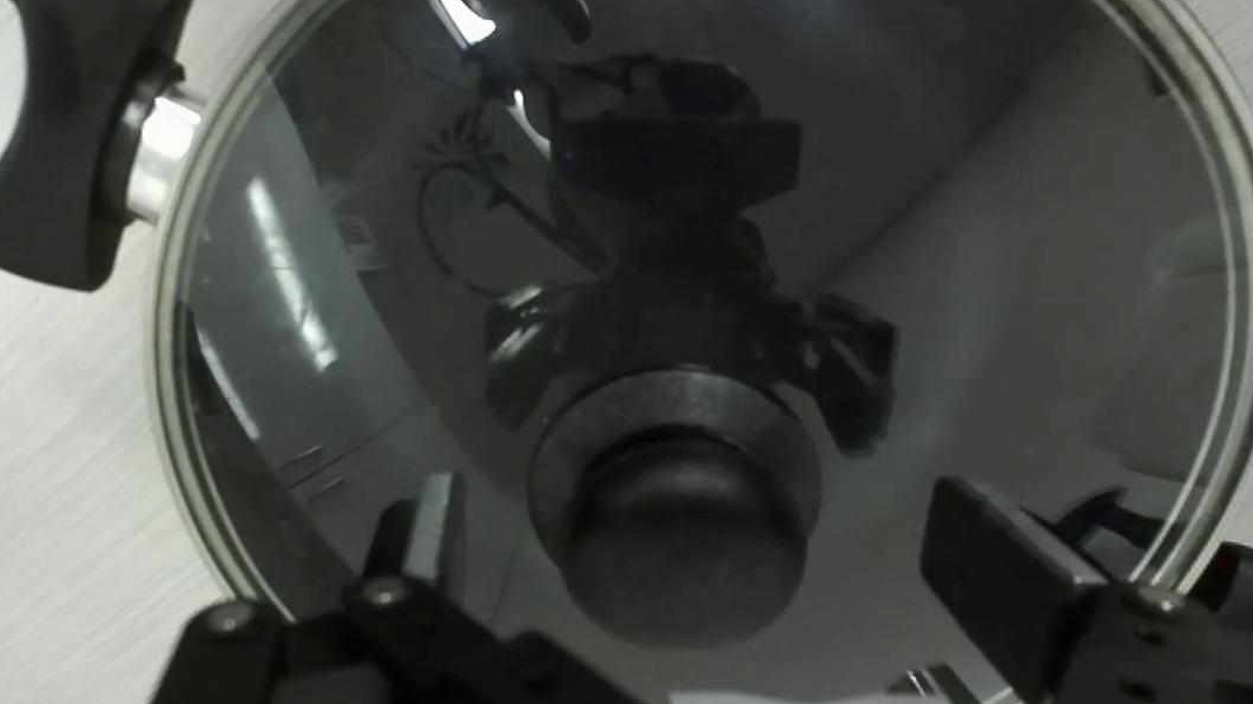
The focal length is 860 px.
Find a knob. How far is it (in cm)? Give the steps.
Pixel: (684, 550)
Endpoints: (580, 493), (789, 598)
Apparent span = √((789 − 580)² + (598 − 493)²) = 234 px
Real span ≈ 4.4 cm
Distance from the camera = focal length × real span ÷ apparent span = 860 × 4.4 ÷ 234 = 16.2 cm
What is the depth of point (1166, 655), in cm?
10.2
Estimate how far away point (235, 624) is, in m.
0.106
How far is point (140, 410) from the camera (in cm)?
35.8
